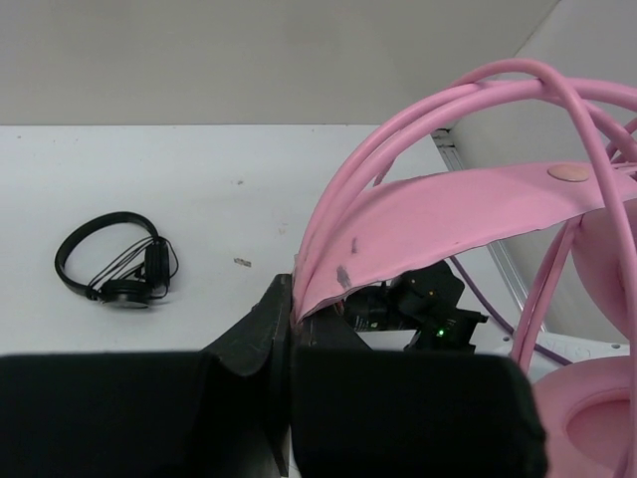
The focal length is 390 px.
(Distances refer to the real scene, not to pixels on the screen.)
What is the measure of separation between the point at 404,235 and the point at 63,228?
2.136 ft

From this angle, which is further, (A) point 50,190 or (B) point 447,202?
(A) point 50,190

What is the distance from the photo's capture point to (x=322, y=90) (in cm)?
79.5

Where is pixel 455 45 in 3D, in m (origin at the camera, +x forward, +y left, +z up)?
(0.788, -0.278, 0.401)

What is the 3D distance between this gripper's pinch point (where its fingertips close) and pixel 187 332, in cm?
50.3

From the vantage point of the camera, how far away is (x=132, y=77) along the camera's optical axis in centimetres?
64.2

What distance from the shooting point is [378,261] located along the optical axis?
4.34 inches

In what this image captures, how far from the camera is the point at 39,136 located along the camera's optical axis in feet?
2.178

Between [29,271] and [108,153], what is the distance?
0.242 metres

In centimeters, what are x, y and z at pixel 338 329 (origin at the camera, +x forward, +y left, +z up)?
(9.3, -0.5, -2.0)

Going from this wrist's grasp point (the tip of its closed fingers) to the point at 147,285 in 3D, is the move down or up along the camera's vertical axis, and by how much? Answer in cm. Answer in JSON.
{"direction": "down", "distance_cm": 4.5}

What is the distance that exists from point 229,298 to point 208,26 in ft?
1.410

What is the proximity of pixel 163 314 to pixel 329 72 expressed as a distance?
537 millimetres

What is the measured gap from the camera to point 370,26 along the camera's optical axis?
2.259 feet

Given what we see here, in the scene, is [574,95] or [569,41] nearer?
[574,95]

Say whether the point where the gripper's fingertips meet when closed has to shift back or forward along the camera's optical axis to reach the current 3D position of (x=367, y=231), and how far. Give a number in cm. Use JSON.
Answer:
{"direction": "back", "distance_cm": 3.0}

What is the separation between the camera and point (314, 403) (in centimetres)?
3.1

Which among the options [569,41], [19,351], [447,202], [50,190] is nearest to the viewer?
[447,202]

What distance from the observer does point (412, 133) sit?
0.114 meters

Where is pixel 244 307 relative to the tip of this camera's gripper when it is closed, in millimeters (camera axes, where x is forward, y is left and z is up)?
(494, 116, -89)

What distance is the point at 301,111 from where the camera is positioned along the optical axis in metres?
0.834

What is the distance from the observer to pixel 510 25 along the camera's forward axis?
2.560ft

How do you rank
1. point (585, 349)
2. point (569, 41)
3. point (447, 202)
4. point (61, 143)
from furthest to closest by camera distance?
point (569, 41) → point (61, 143) → point (585, 349) → point (447, 202)

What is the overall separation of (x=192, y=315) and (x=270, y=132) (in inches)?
16.67

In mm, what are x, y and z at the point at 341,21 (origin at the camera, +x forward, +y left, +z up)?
(663, -40, 378)

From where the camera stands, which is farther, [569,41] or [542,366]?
[569,41]

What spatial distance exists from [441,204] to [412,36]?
2.423 ft
